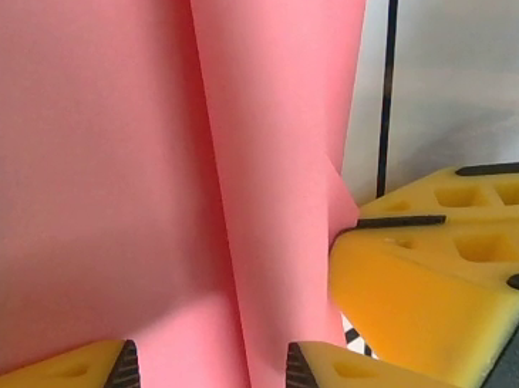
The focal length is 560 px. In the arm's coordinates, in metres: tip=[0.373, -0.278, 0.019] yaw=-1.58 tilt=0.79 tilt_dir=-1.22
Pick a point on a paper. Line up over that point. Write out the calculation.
Paper: at (36, 101)
Spot straight below the gripper: (170, 341)
Offset right in the picture ≈ -0.022 m
Offset up in the picture ≈ 0.045 m
Picture right, in the arm's axes = (cos(yaw), sin(yaw)) = (cos(-1.58), sin(-1.58)) = (-0.009, -1.000)
Picture up, in the arm's axes = (-sin(yaw), cos(yaw)) = (1.000, -0.009)
Move = offset right × picture right + offset up × picture up = -0.022 × (-0.009, -1.000) + 0.045 × (1.000, -0.009) = (0.045, 0.022) m
Target = tip + move = (0.373, -0.278) + (0.045, 0.022) = (0.418, -0.256) m
Length of the move = √(0.045² + 0.022²) = 0.050 m
Lined up already (within 0.02 m)? 0.050 ≥ 0.02, so no
